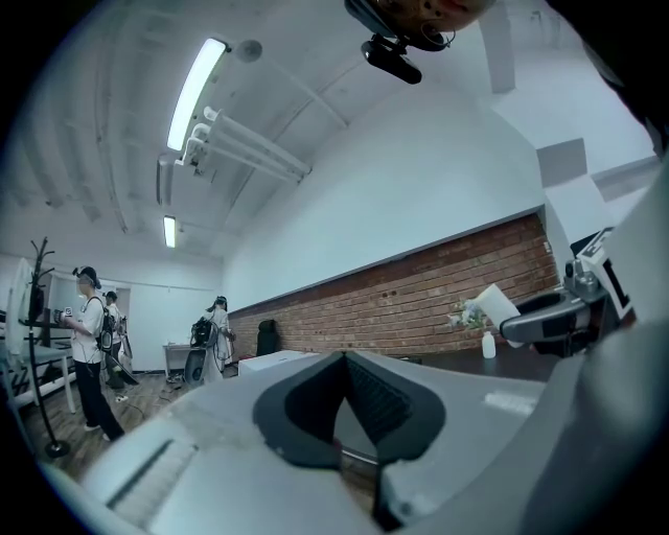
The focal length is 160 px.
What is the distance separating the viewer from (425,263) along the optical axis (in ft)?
3.086

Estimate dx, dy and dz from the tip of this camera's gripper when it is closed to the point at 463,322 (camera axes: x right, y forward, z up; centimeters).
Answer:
(60.3, 51.7, -19.5)

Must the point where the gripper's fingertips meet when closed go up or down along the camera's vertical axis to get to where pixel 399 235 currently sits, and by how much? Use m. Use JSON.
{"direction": "up", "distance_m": 0.278}

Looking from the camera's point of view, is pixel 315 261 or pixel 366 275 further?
pixel 315 261

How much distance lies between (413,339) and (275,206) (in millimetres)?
2327

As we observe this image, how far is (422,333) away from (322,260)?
95.2cm

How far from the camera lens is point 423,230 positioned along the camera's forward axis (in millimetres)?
845

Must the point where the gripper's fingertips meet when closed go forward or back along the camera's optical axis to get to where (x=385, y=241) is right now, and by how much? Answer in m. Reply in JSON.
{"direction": "forward", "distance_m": 0.890}

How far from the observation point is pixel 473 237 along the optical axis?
764mm

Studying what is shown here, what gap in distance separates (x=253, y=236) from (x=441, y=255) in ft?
9.083

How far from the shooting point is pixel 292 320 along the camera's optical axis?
1753 millimetres

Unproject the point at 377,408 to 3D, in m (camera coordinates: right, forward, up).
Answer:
(0.021, 0.067, -0.073)

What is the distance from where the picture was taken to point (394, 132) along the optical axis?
1002 millimetres

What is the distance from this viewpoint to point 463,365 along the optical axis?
1.832ft

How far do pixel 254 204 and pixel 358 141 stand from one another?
6.761 ft

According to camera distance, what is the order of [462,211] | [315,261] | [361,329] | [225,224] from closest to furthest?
1. [462,211]
2. [361,329]
3. [315,261]
4. [225,224]

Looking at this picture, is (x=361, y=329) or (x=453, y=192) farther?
(x=361, y=329)

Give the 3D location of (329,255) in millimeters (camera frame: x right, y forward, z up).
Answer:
(-66, 1308, 132)

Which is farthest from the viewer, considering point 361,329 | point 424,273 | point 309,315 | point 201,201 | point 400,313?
point 201,201

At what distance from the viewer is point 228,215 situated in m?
2.574

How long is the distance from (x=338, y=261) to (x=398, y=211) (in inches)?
22.89

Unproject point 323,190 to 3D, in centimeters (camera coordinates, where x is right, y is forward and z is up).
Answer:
(-14.2, 147.4, 80.9)

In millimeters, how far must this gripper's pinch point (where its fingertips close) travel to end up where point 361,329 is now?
1161

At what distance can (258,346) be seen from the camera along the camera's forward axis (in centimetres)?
191.8

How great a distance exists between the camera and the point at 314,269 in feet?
4.651

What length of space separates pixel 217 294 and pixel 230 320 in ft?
2.756

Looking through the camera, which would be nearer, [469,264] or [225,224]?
[469,264]
